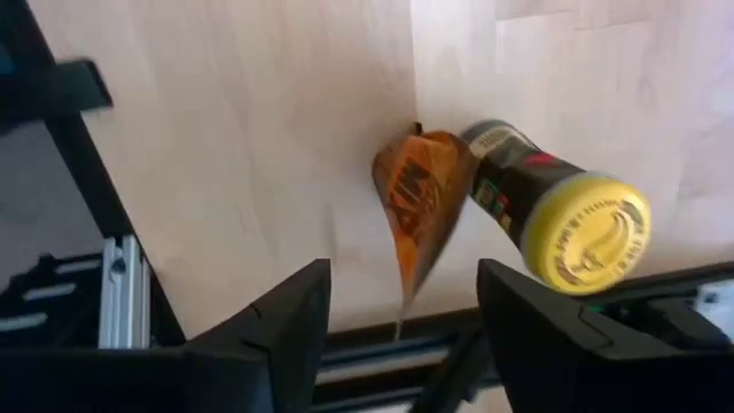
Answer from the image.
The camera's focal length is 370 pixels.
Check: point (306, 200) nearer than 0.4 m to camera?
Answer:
Yes
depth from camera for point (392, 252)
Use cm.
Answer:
25.7 cm
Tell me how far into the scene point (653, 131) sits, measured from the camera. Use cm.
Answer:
24.0 cm
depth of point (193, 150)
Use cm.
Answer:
21.3 cm
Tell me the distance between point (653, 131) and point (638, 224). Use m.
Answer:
0.144 m
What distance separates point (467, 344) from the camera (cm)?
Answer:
27.1 cm
